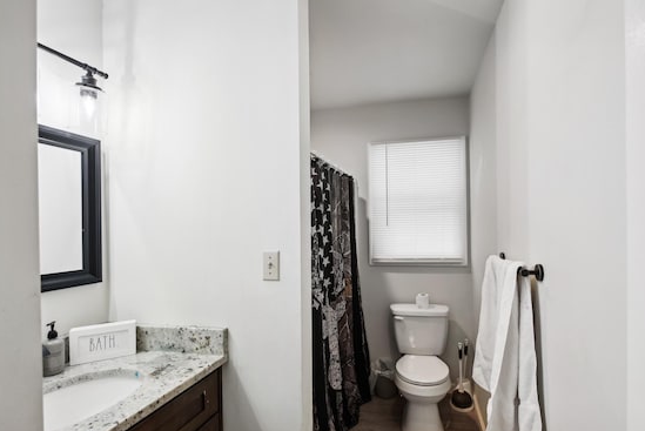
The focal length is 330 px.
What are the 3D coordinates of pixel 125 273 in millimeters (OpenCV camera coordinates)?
(-851, 252, 1484)

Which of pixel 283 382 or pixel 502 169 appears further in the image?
pixel 502 169

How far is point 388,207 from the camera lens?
294 centimetres

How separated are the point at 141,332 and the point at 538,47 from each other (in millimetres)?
1892

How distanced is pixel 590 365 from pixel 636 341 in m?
0.58

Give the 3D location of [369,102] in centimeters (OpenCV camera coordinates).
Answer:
(43, -101, 295)

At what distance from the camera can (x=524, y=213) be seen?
130 cm

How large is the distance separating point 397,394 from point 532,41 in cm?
268

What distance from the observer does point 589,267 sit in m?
0.83

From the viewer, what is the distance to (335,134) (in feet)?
10.1

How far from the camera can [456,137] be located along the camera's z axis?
9.07 feet

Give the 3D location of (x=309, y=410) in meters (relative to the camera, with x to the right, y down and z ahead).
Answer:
(-0.05, 0.77, 1.29)

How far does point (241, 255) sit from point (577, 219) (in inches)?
45.1

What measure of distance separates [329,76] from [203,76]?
1270 millimetres

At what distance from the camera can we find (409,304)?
2.77m

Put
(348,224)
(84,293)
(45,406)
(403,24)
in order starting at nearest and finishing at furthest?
1. (45,406)
2. (84,293)
3. (403,24)
4. (348,224)

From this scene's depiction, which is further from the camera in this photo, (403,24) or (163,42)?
(403,24)

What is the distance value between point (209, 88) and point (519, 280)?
145cm

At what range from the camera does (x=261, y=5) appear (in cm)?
133

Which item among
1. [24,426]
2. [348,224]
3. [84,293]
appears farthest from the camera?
[348,224]

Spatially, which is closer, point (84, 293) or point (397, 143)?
point (84, 293)

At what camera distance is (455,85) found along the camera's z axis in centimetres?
257

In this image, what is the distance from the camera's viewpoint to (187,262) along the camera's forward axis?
55.4 inches
